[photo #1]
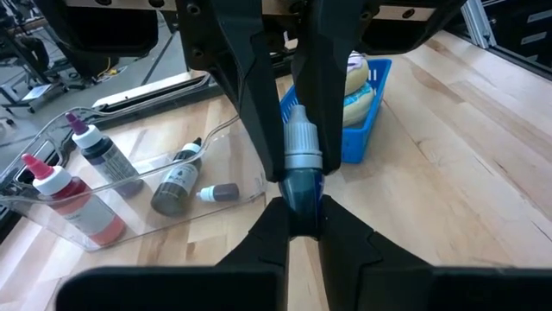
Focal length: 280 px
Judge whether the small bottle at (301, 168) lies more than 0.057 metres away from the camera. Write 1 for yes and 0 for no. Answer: 1
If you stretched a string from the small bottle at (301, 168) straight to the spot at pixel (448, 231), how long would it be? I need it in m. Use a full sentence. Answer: Between the small bottle at (301, 168) and the spot at pixel (448, 231), the distance is 0.197 metres.
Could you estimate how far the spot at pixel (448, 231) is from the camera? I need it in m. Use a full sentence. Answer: From the viewpoint of this photo, the spot at pixel (448, 231) is 0.229 metres away.
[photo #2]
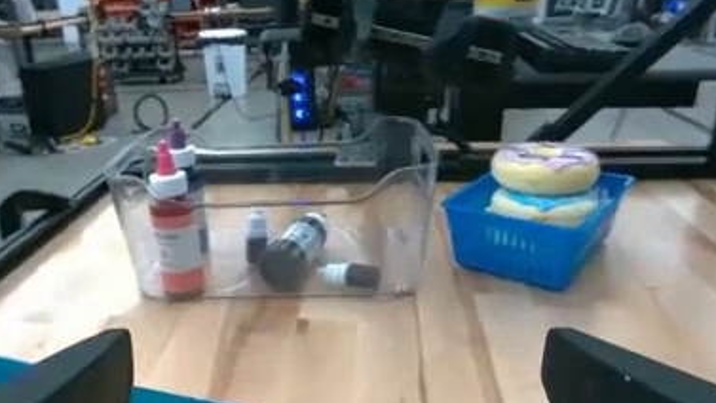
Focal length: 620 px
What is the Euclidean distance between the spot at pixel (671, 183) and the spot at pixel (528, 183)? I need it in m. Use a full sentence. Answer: A straight line from the spot at pixel (671, 183) to the spot at pixel (528, 183) would be 0.313 metres long.
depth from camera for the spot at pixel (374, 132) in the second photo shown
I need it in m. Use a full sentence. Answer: The camera is separated from the spot at pixel (374, 132) in the second photo shown by 0.719 metres.
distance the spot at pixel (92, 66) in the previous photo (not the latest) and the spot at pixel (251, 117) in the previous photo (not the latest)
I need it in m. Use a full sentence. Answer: Taking depth into account, the spot at pixel (92, 66) in the previous photo (not the latest) and the spot at pixel (251, 117) in the previous photo (not the latest) are 4.350 metres apart.
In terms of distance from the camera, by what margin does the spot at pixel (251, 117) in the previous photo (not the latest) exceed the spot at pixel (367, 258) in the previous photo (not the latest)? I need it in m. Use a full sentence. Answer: The depth gap between the spot at pixel (367, 258) in the previous photo (not the latest) and the farther spot at pixel (251, 117) in the previous photo (not the latest) is 0.039 metres.
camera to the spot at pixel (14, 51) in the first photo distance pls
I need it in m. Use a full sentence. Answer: Looking through the camera, the spot at pixel (14, 51) in the first photo is about 3.344 metres away.
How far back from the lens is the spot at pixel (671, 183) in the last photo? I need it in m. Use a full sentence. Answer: The depth at the spot at pixel (671, 183) in the last photo is 0.730 metres.
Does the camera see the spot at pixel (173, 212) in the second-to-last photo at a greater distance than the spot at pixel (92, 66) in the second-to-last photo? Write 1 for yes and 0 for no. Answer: 0
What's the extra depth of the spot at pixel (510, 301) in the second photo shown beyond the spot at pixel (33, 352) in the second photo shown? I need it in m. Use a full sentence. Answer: Behind the spot at pixel (33, 352) in the second photo shown, at a greater camera distance, sits the spot at pixel (510, 301) in the second photo shown, by 0.072 metres.
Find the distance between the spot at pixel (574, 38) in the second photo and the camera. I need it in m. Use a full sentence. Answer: From the look of it, the spot at pixel (574, 38) in the second photo is 1.162 metres from the camera.
